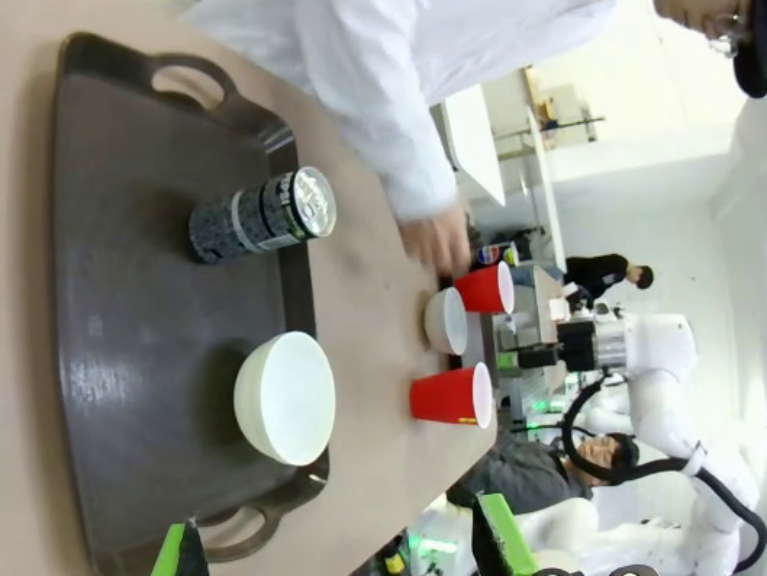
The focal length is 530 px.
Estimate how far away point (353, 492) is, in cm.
60.6
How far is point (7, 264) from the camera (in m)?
0.283
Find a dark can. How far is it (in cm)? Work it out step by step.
Location: (284, 211)
Edge pixels: (253, 187), (270, 249)
Span in the image = √((270 − 253)² + (249 − 187)²) = 64 px
Real span ≈ 4.7 cm
Depth = focal length × real span ÷ span in the image = 530 × 4.7 ÷ 64 = 38.9 cm
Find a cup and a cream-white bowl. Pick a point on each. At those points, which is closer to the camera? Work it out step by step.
Cup: pixel (455, 395), depth ≈ 73.3 cm
Cream-white bowl: pixel (284, 385), depth ≈ 42.0 cm
Compare the depths: 42.0 < 73.3
Answer: cream-white bowl
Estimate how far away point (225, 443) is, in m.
0.430
